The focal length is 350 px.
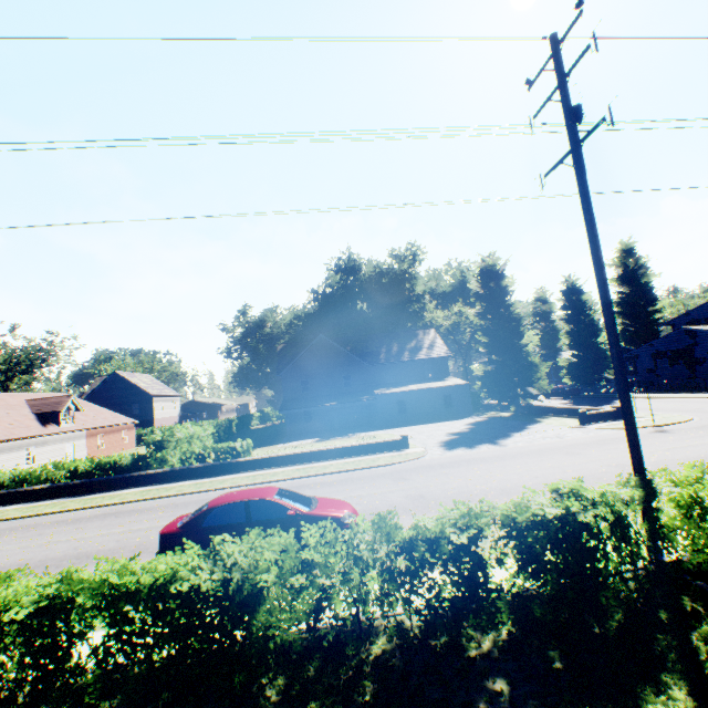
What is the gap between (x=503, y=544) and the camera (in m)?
5.52

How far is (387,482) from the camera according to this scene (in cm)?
1489

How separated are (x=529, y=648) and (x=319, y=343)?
38.2m

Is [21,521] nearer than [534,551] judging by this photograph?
No

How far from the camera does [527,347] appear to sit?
112 ft

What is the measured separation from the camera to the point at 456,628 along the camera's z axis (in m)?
5.14

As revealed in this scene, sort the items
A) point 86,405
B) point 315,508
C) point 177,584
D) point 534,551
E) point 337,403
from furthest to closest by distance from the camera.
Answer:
point 86,405
point 337,403
point 315,508
point 534,551
point 177,584

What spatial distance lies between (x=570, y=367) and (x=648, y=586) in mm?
45840

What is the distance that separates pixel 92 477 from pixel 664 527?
25.5 m

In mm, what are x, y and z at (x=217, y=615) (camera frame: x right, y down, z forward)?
(-1945, 3724, 5039)

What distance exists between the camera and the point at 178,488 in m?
18.2

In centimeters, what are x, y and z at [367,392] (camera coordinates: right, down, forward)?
(159, 439, 4069)

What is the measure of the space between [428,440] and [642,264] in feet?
207

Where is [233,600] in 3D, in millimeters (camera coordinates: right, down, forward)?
(-1713, 3512, 5051)

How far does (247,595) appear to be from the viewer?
512 cm

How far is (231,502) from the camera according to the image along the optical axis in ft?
28.8

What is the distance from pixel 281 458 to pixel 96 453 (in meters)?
30.5

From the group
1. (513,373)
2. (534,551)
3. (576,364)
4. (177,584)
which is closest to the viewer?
(177,584)

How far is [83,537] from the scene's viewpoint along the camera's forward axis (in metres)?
12.5

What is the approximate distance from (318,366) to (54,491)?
26.1 meters

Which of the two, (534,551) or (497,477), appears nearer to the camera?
(534,551)

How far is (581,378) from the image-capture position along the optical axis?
44.5 m

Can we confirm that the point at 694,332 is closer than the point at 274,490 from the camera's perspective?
No
